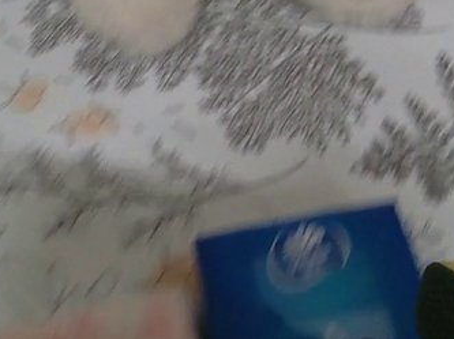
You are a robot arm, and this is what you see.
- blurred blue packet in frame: Yes
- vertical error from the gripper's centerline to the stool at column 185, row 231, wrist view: Not in the image
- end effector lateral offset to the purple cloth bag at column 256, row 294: Not in view
